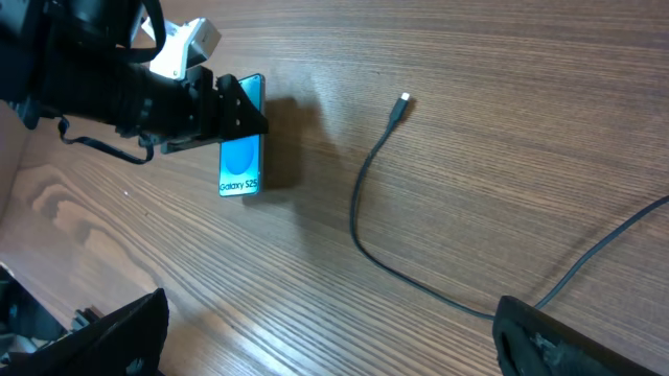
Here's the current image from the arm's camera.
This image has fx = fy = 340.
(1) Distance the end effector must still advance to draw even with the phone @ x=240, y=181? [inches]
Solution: about 11.2 inches
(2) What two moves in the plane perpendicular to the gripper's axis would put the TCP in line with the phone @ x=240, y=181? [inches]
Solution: 4.2 inches left; 3.3 inches down
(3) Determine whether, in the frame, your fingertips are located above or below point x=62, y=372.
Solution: above
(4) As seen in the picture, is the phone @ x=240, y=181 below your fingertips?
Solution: no
